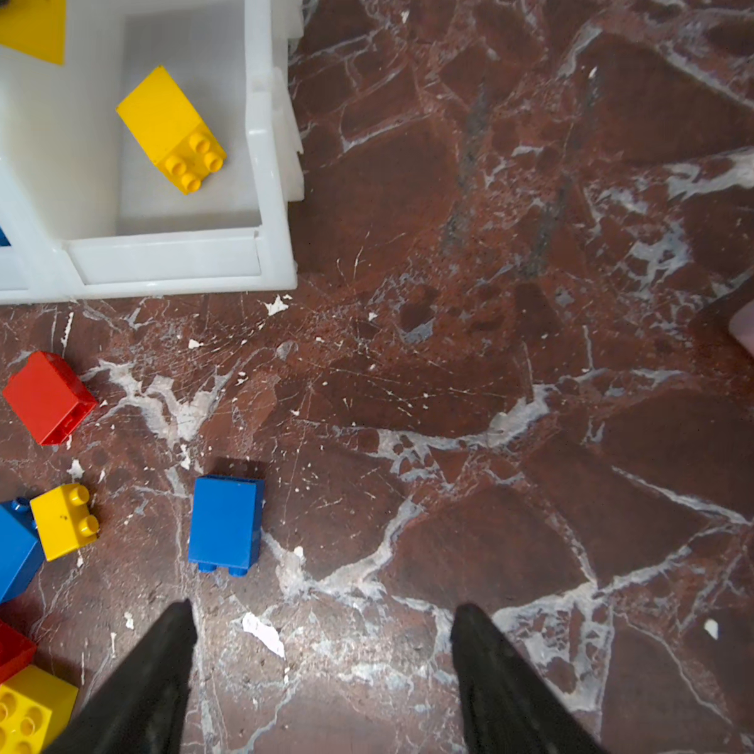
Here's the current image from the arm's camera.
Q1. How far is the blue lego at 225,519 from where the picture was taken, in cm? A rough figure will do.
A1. 21 cm

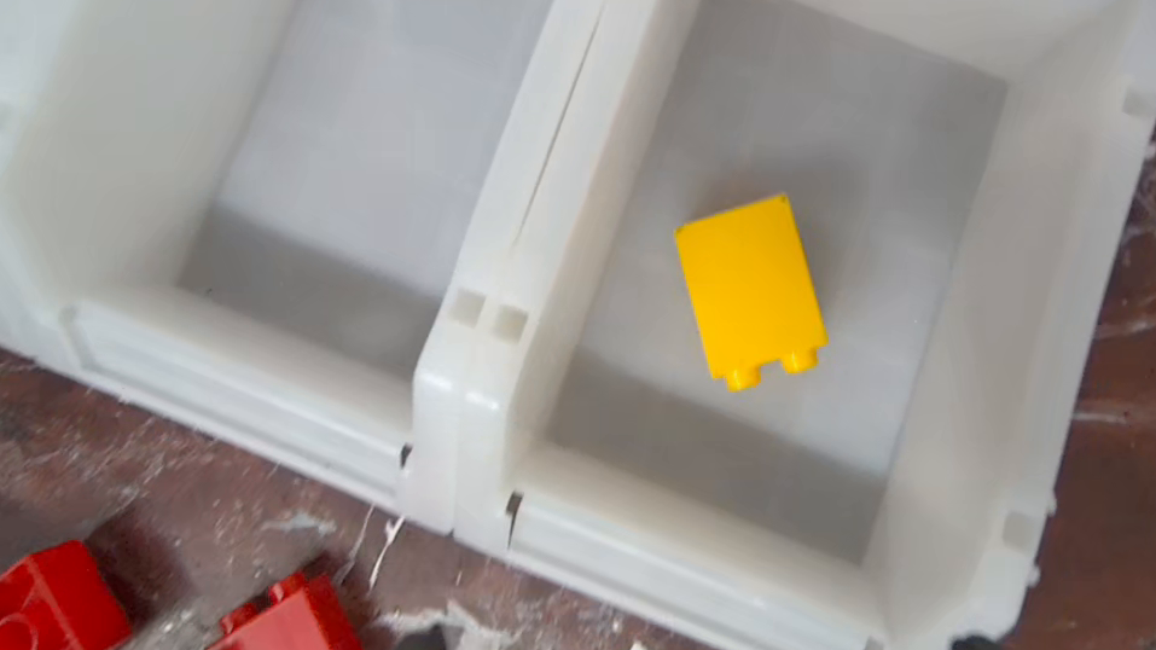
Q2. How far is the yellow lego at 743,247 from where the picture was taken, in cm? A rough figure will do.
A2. 22 cm

